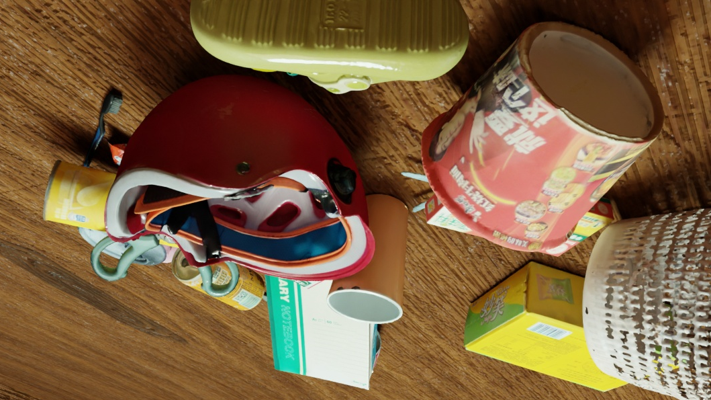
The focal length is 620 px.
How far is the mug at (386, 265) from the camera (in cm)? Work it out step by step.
Edges: (371, 194), (364, 322)
Physical span ≈ 13.6 cm
Span in the image = √((371 - 364)² + (322 - 194)²) = 128 px
Depth = focal length · physical span / span in the image = 620 · 13.6 / 128 = 65.9 cm
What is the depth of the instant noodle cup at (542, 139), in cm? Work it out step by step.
Edges: (625, 54), (458, 221)
Physical span ≈ 16.7 cm
Span in the image = √((625 - 458)² + (221 - 54)²) = 236 px
Depth = focal length · physical span / span in the image = 620 · 16.7 / 236 = 43.9 cm
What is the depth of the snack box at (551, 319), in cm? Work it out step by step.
Edges: (464, 333), (626, 383)
Physical span ≈ 21.0 cm
Span in the image = √((626 - 464)² + (383 - 333)²) = 170 px
Depth = focal length · physical span / span in the image = 620 · 21.0 / 170 = 76.6 cm
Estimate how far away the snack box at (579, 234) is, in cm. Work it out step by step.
Edges: (413, 212), (617, 214)
Physical span ≈ 19.3 cm
Span in the image = √((617 - 413)² + (214 - 212)²) = 204 px
Depth = focal length · physical span / span in the image = 620 · 19.3 / 204 = 58.7 cm
